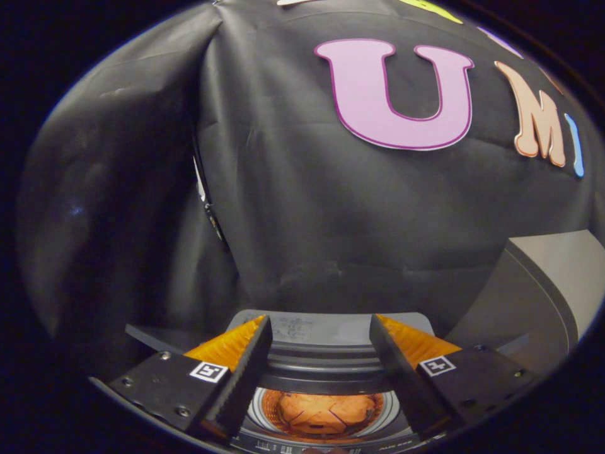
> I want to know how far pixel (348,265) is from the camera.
0.333 m.
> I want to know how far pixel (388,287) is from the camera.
0.329 m.
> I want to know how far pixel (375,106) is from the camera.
0.210 m.
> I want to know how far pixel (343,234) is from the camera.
0.311 m.
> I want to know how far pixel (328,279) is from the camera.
0.350 m.
